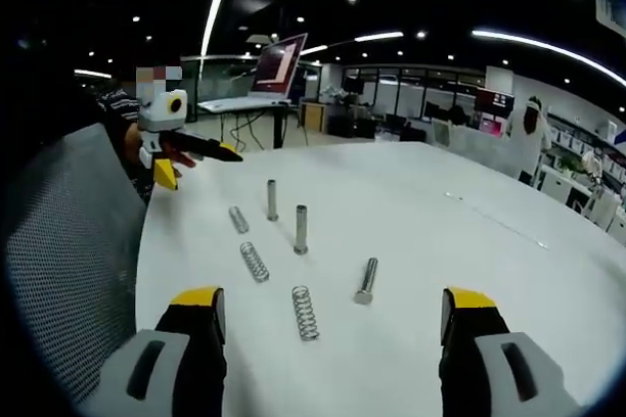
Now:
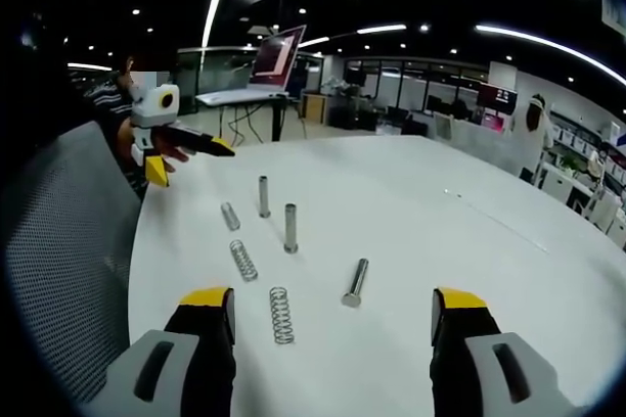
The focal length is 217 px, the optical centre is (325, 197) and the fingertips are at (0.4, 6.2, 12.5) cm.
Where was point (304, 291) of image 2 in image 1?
[317, 291]
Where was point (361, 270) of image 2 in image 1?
[371, 269]
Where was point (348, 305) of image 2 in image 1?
[359, 302]
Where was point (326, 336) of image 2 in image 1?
[340, 333]
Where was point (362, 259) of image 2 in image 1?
[372, 258]
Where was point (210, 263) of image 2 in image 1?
[219, 265]
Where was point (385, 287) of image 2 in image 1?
[393, 285]
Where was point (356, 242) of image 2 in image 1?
[364, 243]
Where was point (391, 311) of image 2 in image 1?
[400, 308]
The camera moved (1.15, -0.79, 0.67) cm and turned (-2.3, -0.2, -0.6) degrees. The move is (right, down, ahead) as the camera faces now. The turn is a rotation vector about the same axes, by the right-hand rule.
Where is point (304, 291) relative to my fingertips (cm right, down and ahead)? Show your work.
Match in image 1: (317, 291)
Lens distortion: too large to triangulate
Depth ≈ 19.4 cm
Right of the camera ≈ -2.0 cm
Down from the camera ≈ 9.0 cm
From the fingertips = (right, down, depth) - fingertips = (-2.0, 9.0, 19.4) - (0.4, 6.2, 12.5) = (-2.4, 2.8, 6.9) cm
Is that point where the fingertips would close? no
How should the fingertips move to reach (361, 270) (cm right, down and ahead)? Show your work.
Match in image 1: (371, 269)
Lens distortion: small
With the camera's turn undone = (371, 269) rotated by (2.3, 0.2, 0.6) degrees = (371, 260)
Shift in x = 371 - 361 = 10 px
Pixels from centre = 371 - 325 = 46 px
Depth = (focal length · move right - pixels from centre · move ahead) / shift = (217 · 1.15 - 46 · 0.67) / 10 = (249.55 - 30.82) / 10 = 218.73 / 10 = 21.9 cm
Right of the camera ≈ 3.8 cm
Down from the camera ≈ 7.7 cm
From the fingertips = (right, down, depth) - fingertips = (3.8, 7.7, 21.9) - (0.4, 6.2, 12.5) = (3.4, 1.5, 9.4) cm
Is that point where the fingertips would close? no
